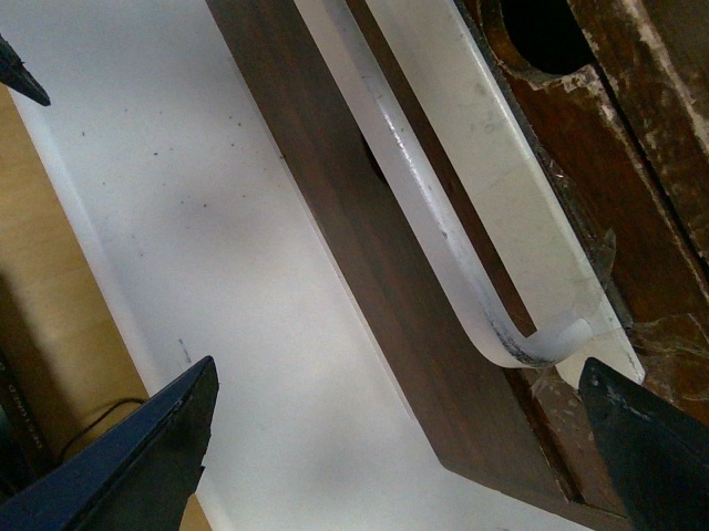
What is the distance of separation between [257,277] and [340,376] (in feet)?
0.263

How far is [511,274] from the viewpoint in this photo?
0.472ft

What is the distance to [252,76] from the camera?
0.278 metres

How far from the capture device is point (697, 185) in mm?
96

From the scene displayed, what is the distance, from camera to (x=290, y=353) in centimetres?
26.6

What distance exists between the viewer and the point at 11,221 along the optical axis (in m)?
0.905

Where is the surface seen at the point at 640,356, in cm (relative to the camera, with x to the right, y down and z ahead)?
(8.1, 2.4, 12.4)

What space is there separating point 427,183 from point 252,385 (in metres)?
0.181

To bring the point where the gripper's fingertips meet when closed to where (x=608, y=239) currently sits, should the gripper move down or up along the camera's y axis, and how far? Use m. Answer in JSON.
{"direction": "up", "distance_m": 0.031}

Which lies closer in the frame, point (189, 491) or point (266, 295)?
point (189, 491)

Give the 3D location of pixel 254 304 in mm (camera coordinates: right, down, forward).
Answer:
(-60, 20, 265)

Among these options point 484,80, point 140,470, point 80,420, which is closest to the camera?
point 140,470

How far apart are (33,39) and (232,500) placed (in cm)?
28.6

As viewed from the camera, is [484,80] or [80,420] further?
[80,420]

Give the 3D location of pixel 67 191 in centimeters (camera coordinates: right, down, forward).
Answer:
(-16.1, -4.4, 24.5)

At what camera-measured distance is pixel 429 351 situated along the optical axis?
0.734ft

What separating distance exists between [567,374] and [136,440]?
130mm

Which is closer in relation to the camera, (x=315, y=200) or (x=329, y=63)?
(x=329, y=63)

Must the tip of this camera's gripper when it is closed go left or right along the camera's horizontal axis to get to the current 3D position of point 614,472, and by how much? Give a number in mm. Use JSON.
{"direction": "right", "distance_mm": 45}

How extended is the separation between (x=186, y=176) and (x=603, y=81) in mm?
229

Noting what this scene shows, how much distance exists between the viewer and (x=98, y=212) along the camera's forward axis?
246 mm

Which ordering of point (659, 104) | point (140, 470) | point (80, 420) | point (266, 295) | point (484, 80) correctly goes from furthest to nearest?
point (80, 420), point (266, 295), point (484, 80), point (659, 104), point (140, 470)

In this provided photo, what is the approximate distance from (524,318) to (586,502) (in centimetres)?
8.6

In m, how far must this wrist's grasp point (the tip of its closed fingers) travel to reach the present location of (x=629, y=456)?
0.050

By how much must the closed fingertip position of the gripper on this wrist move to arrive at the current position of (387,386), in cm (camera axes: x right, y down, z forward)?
(1.3, 5.2, 18.3)

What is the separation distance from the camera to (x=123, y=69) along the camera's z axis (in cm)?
26.7

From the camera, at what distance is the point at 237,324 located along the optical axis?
10.19 inches
